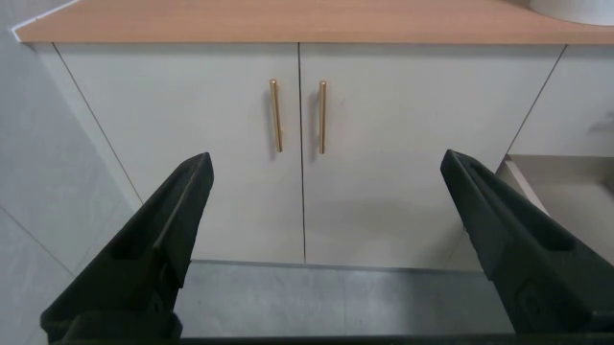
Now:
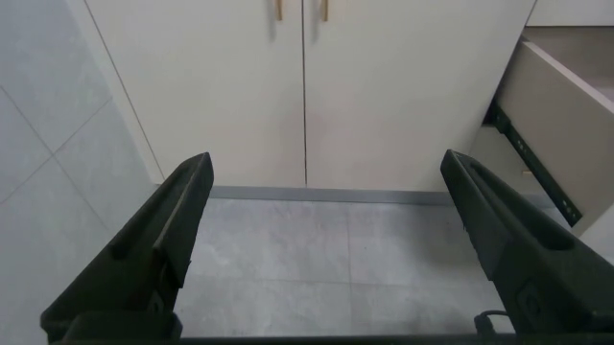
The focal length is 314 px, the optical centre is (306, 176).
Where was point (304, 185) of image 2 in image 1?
[303, 261]
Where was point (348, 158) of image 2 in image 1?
[344, 243]
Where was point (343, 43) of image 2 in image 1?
[338, 164]
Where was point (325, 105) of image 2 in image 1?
[322, 207]
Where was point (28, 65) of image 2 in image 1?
[49, 206]
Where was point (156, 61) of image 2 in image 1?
[163, 174]
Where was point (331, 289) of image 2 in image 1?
out of view
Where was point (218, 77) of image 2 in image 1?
[221, 186]
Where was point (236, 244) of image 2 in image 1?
[239, 316]
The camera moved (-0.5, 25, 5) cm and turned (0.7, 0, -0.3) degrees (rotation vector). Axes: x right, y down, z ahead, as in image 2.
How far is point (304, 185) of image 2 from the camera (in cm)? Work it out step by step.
Same point in image 1: (303, 261)
Lens distortion: small
Corrected for the turn = (303, 261) rotated by (-0.7, 0, 0.3) degrees = (303, 265)
Parallax in y = 265 − 185 = 80 px
Pixels from centre = 265 − 176 = 89 px
Depth = (focal length × move down − pixels from centre × move ahead) / parallax = (314 × 25 − 89 × 5) / 80 = (7850 − 445) / 80 = 7405 / 80 = 92.6 cm
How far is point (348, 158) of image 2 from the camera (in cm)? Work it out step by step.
Same point in image 1: (344, 243)
Lens distortion: small
Corrected for the turn = (344, 243) rotated by (-0.7, 0, 0.3) degrees = (344, 247)
Parallax in y = 247 − 158 = 89 px
Pixels from centre = 247 − 176 = 71 px
Depth = (focal length × move down − pixels from centre × move ahead) / parallax = (314 × 25 − 71 × 5) / 89 = (7850 − 355) / 89 = 7495 / 89 = 84.2 cm
